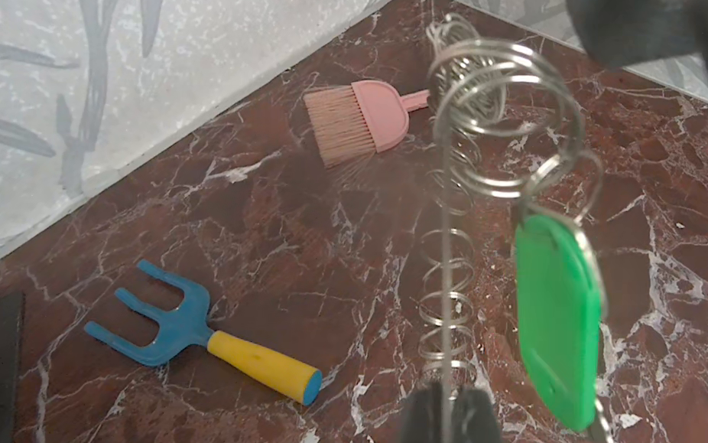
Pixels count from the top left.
Work out how far pixel 592,382 is from the camera's viewpoint. Use meters.
0.095 metres
how about pixel 182,89, is it farther than 0.86 metres from the camera
nope
What's the distance from my viewpoint to pixel 274,315 (meters)?
0.509 metres
If I drew a straight line from pixel 290,405 to pixel 592,382, how long would it be (meters)?
0.391 metres
the camera and pixel 290,405 less than 1.1 metres apart?
yep
Check which of pixel 326,249 and pixel 537,362 is farther from the camera.
pixel 326,249
Please determine how far apart pixel 182,89 and pixel 326,249 are. Use meters.
0.300 metres
What distance separates pixel 592,330 from the camera (meters)?
0.090 metres
